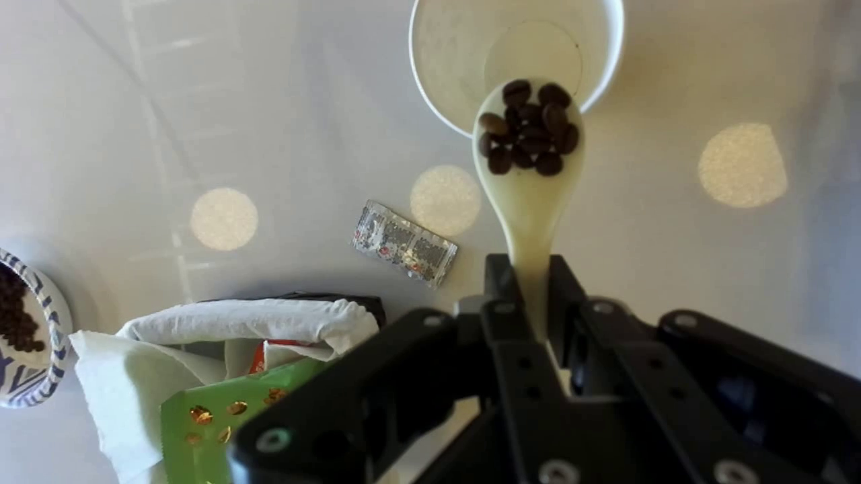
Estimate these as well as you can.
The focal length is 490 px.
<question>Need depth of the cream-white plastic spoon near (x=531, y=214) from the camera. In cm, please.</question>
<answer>15.6</answer>
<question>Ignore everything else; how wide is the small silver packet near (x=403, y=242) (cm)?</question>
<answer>3.4</answer>
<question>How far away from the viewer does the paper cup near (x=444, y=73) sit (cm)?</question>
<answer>23.7</answer>
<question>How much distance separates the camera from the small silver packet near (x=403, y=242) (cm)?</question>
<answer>35.2</answer>
